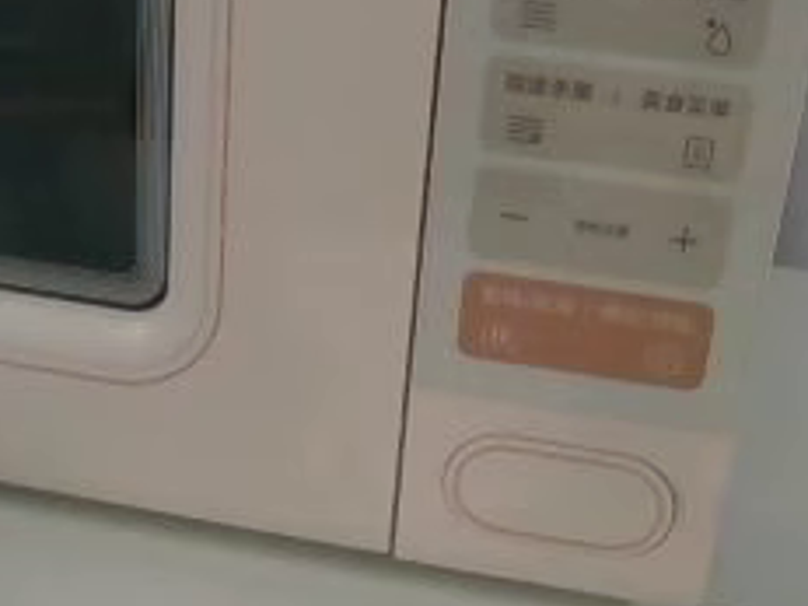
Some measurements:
(1) Guess the length of the button at (575, 495).
A) 5.6 centimeters
B) 10.8 centimeters
Solution: A)
(2) If I'm looking through this camera, how far away is the button at (575, 495)?
A) 131.0 centimeters
B) 67.2 centimeters
C) 34.5 centimeters
D) 255.0 centimeters
Solution: C)
